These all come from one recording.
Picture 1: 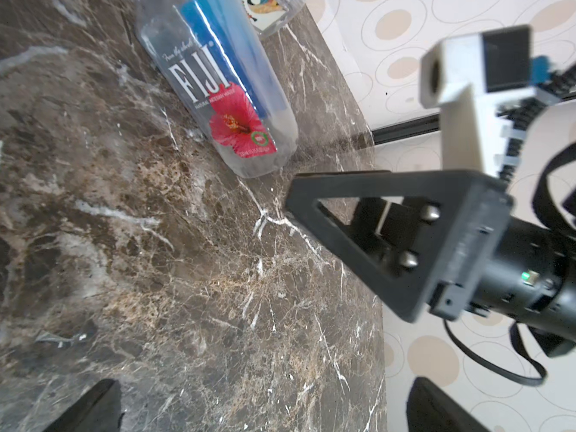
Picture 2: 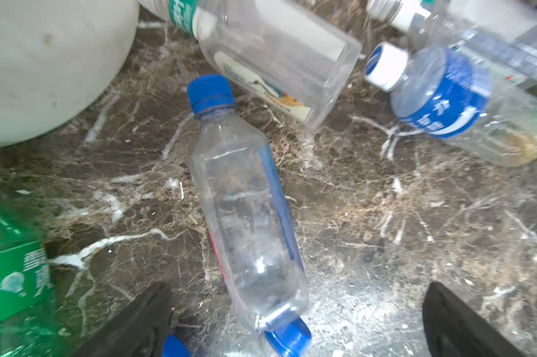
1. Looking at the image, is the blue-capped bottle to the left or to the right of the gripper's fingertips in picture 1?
Left
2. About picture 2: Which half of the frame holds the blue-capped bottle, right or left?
Right
